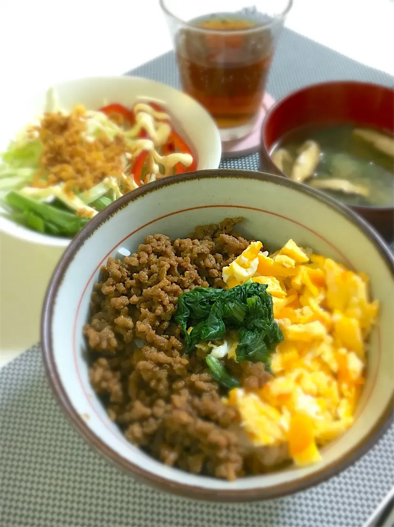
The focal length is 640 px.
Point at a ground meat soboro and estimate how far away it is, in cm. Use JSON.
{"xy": [156, 357], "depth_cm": 23.6}
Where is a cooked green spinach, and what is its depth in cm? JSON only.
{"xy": [231, 316], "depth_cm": 24.8}
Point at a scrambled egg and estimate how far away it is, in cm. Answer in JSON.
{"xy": [305, 348], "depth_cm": 24.1}
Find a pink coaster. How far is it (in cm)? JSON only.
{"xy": [250, 139], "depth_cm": 38.1}
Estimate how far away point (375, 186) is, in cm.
33.5
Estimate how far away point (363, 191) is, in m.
0.331
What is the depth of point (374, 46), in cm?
46.3
